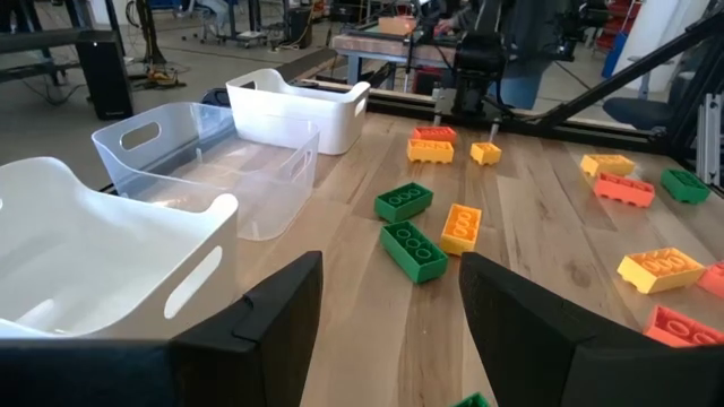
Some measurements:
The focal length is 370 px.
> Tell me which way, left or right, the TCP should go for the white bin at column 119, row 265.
left
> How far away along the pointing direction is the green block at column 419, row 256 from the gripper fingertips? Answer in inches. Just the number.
7.5
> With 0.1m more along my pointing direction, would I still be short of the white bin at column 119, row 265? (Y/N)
Y.
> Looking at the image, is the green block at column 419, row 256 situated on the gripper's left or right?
right
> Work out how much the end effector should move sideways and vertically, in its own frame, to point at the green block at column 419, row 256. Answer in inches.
right 1.4, down 3.7
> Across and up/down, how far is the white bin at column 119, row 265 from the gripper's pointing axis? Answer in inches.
left 8.7, down 3.8
